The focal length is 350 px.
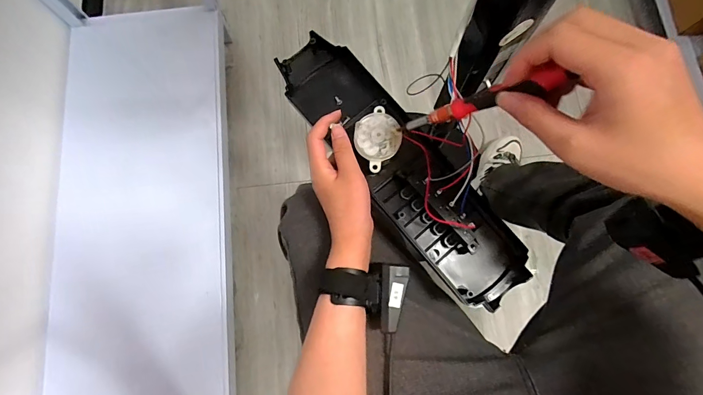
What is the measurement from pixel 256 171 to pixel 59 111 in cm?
51.2

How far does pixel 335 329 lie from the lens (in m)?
0.331

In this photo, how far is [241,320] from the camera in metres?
0.902

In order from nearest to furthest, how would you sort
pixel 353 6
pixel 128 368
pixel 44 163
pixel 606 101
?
pixel 606 101 < pixel 128 368 < pixel 44 163 < pixel 353 6

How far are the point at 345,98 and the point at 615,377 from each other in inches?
17.00

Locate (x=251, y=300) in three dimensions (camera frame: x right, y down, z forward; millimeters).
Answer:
(-262, 268, 925)

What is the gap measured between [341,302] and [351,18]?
1.058 metres

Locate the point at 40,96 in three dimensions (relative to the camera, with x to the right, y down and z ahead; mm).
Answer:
(-749, -244, 853)

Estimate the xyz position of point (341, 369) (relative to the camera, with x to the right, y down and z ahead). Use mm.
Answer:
(-9, 155, 319)

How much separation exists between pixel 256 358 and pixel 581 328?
73.6cm

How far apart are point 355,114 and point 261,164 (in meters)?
0.642

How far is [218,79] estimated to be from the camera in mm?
934

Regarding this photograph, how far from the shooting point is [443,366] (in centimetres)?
38.2

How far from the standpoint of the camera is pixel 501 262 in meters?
0.395

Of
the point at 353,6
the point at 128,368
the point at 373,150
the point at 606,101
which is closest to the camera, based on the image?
the point at 606,101

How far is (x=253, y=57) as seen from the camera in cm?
108.2

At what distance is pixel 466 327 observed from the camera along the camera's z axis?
413 mm

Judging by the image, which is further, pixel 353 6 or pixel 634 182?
pixel 353 6

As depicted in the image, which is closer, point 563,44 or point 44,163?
point 563,44

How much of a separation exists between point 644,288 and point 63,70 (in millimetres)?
1307

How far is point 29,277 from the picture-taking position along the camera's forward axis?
75.6 centimetres

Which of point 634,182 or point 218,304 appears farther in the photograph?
point 218,304

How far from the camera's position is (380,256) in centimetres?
41.8
